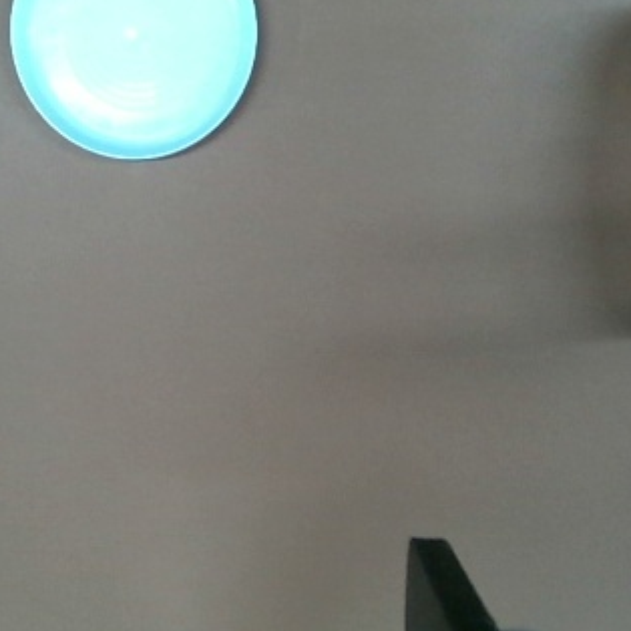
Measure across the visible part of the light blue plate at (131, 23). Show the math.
Real size ~ 18.6 cm
Edges: (11, 31), (256, 31)
Size in pixels = 256 - 11 = 245 px
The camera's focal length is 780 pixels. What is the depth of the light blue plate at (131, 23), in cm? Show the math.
Distance from the camera = focal length * real size / size in pixels = 780 * 18.6 / 245 = 59.2 cm
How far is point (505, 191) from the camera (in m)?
0.610
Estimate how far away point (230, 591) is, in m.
0.675
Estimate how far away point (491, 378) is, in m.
0.636
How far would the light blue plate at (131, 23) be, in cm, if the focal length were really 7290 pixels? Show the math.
Distance from the camera = focal length * real size / size in pixels = 7290 * 18.6 / 245 = 553.4 cm
